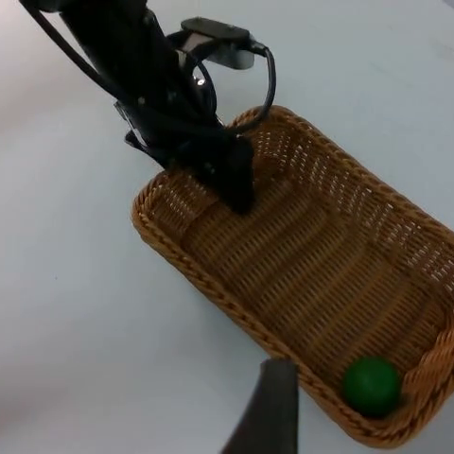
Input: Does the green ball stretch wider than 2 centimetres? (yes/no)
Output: Yes.
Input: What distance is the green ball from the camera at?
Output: Roughly 43.2 centimetres.
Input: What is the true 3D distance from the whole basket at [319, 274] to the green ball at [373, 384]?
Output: Roughly 12.6 centimetres.
